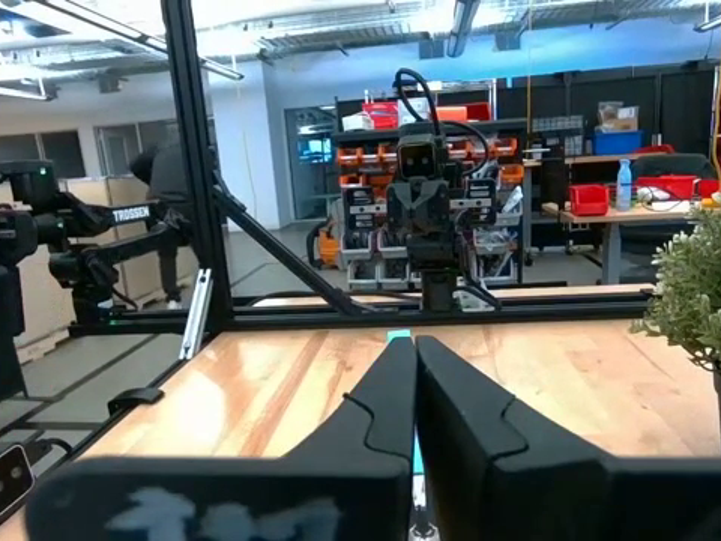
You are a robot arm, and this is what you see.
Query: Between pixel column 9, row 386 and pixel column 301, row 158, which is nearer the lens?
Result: pixel column 9, row 386
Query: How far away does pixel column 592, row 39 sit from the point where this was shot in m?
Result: 3.8 m
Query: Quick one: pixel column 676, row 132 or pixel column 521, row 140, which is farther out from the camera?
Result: pixel column 676, row 132
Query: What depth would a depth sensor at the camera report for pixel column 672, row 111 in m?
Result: 3.4 m
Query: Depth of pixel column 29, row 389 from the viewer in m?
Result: 2.6 m
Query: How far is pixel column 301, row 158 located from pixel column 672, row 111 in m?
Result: 3.1 m
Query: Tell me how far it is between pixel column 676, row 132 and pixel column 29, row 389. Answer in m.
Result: 4.4 m
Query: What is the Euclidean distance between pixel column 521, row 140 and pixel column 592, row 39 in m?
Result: 2.4 m
